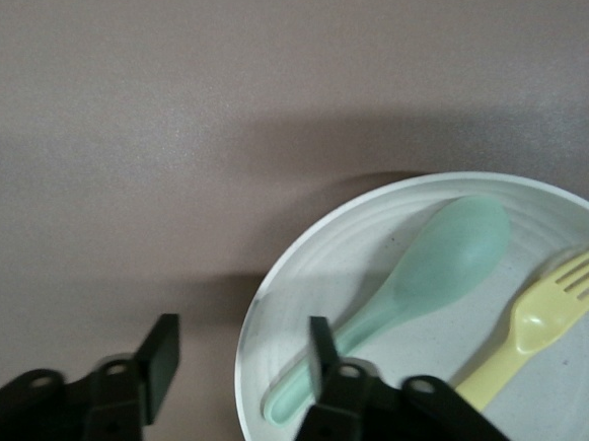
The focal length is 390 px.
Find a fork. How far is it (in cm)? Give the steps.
Position in the image: (554, 303)
Endpoints: (510, 309), (546, 347)
Size in the image = sqrt((546 - 510)^2 + (347 - 309)^2) = 52 px
Real size ≈ 2.4 cm
Distance from the camera = focal length * real size / size in the image = 390 * 2.4 / 52 = 18.0 cm
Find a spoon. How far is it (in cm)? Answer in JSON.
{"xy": [459, 247], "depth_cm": 17.4}
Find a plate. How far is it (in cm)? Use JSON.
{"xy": [340, 261], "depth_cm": 19.7}
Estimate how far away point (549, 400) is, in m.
0.20
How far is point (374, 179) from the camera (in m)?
0.19
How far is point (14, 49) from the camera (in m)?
0.19
